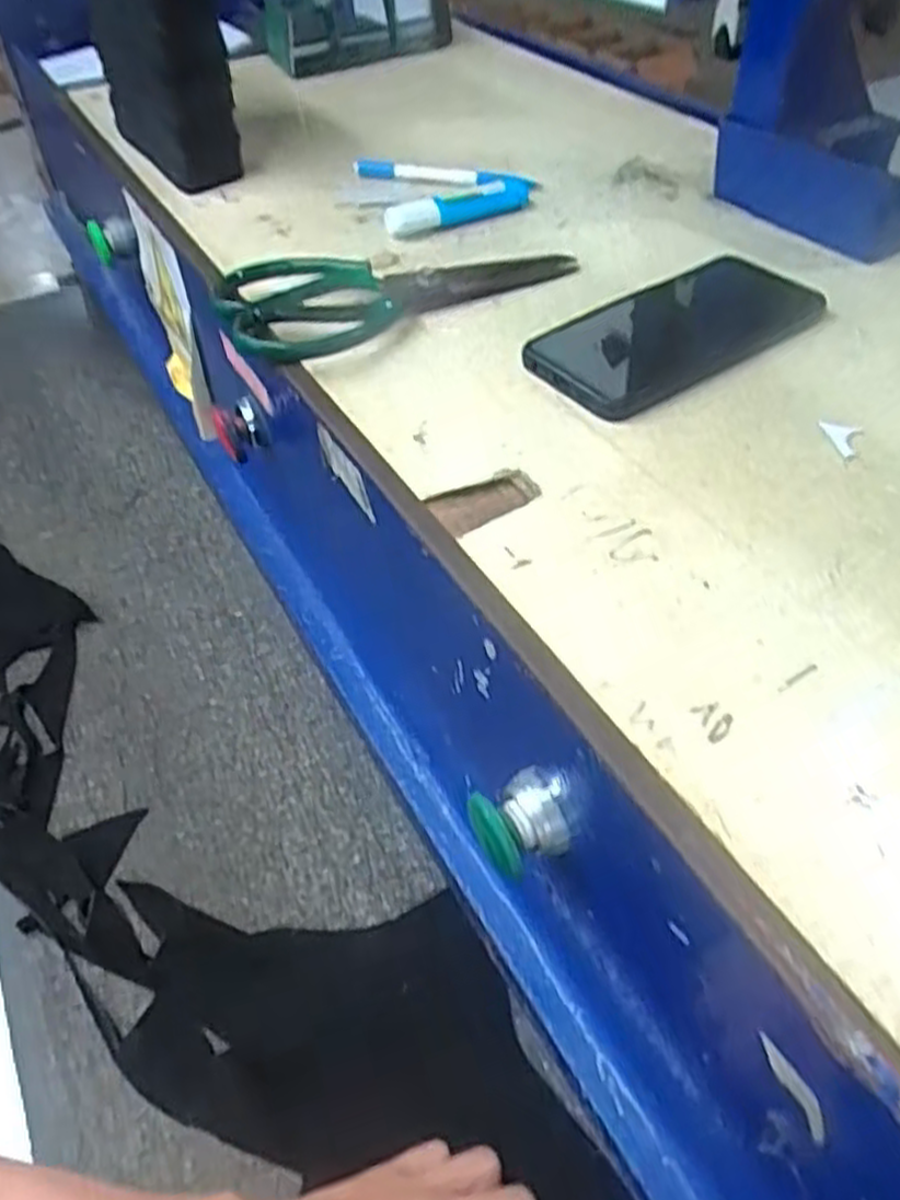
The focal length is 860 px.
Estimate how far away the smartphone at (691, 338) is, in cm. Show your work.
Edges: (557, 391), (791, 280)
True span across the line of sight ≈ 14.2 cm
Apparent span = √((791 - 557)² + (391 - 280)²) = 259 px
Distance from the camera = focal length · true span / apparent span = 860 · 14.2 / 259 = 47.2 cm
